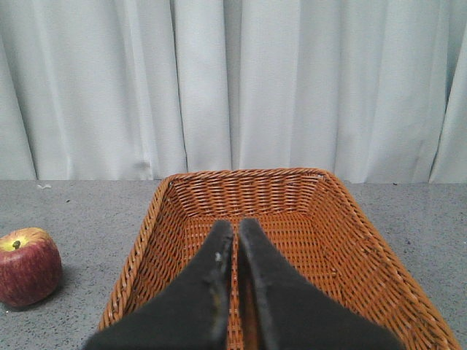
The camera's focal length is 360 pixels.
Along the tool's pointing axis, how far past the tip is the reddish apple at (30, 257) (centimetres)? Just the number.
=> 19.6
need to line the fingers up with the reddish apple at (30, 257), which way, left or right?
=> left
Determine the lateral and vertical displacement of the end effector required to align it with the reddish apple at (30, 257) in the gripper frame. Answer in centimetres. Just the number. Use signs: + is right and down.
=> [-19.0, 13.5]
